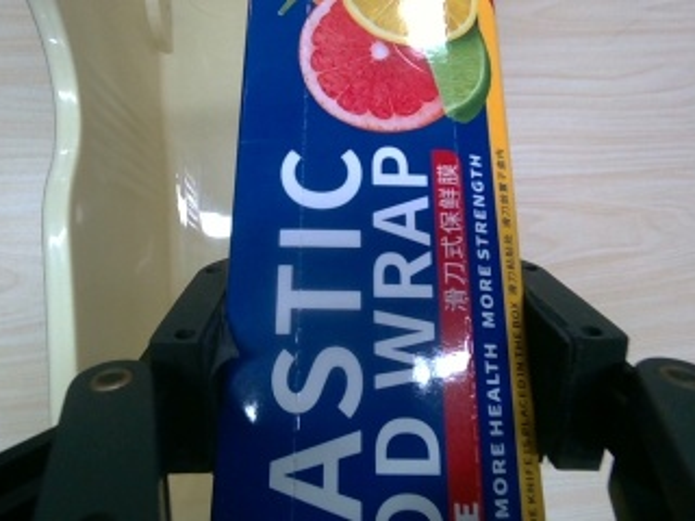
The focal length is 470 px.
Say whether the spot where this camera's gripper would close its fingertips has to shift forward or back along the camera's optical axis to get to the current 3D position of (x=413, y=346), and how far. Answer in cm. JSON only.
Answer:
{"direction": "back", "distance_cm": 3.0}

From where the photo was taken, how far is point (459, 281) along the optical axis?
0.088m

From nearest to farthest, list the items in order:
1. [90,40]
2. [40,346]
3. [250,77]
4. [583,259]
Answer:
[250,77], [90,40], [40,346], [583,259]

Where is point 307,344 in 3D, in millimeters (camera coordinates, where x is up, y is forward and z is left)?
(-15, 84, 7)

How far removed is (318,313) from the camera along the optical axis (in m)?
0.085

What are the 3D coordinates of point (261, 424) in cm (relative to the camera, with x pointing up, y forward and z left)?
(-2.8, 8.0, 1.5)

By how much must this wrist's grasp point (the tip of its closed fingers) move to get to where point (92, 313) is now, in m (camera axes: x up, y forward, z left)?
(-0.014, 0.072, 0.107)

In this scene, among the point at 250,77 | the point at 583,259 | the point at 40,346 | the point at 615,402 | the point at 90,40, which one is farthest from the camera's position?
the point at 583,259

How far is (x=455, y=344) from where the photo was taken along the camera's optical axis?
8.5 centimetres

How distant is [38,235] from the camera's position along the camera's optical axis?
30.9 centimetres

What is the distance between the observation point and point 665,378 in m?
0.070

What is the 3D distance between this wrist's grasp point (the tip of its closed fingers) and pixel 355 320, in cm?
2.9

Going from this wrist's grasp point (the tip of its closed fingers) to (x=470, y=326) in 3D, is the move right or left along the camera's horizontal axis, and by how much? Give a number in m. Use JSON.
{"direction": "right", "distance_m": 0.019}

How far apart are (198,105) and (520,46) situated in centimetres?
25.2

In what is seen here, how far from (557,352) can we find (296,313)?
0.146 feet

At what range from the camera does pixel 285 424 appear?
0.080 m

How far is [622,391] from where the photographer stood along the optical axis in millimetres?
75

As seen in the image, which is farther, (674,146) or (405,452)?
(674,146)

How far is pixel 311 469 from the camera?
0.078 meters

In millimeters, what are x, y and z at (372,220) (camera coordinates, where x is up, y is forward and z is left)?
(8, 90, -5)

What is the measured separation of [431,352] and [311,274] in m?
0.025

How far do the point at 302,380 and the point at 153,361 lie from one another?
25 mm

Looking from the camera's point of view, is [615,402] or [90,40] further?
[90,40]

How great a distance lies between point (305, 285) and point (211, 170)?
0.265 meters

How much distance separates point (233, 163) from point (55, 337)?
0.628ft

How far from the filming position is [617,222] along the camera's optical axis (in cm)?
38.6
